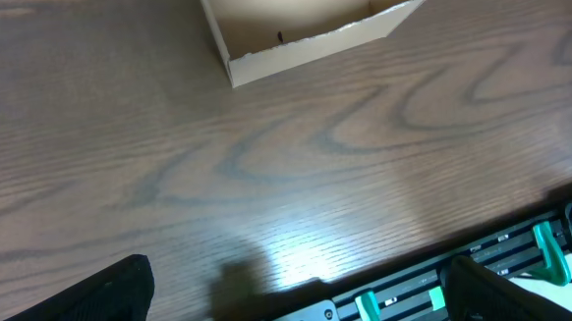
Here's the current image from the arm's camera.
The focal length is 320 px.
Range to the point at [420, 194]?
around 37.9 cm
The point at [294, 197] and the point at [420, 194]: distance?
around 15.3 cm
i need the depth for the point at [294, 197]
around 36.3 cm
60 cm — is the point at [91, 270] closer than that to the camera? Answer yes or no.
yes
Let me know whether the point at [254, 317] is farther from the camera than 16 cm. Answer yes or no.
yes
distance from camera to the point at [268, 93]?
around 36.1 cm
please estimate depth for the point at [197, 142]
around 35.3 cm
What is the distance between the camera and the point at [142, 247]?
around 34.6 cm
